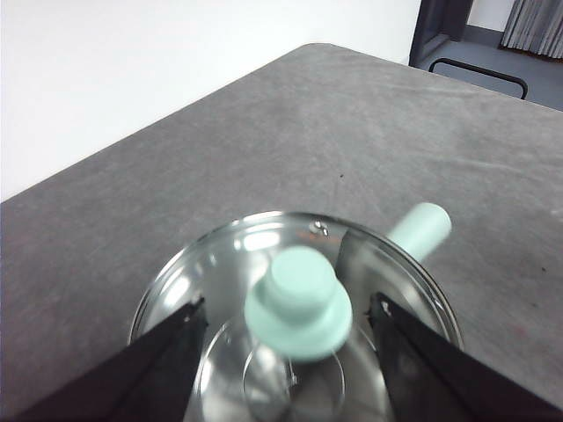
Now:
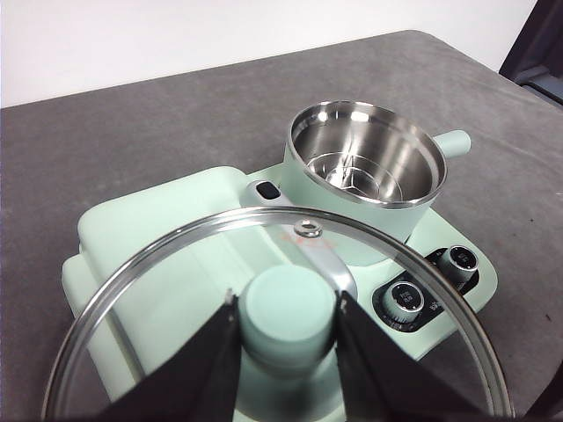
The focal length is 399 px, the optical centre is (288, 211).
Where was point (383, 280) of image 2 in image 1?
out of view
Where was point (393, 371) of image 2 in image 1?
on the gripper
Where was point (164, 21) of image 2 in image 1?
out of view
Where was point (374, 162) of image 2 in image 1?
hidden
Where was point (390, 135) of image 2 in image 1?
hidden
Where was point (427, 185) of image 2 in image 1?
hidden
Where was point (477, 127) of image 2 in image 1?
[423, 149]
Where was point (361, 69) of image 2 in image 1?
[262, 112]
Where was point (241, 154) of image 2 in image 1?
[113, 313]
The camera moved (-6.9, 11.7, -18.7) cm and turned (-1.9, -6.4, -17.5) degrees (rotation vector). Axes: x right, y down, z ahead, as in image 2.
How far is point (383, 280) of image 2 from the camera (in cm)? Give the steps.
In image 1: out of view, so can't triangulate
Depth: about 38.3 cm
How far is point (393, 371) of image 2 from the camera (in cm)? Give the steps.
In image 1: it moves with the camera, so can't triangulate
Depth: about 7.8 cm
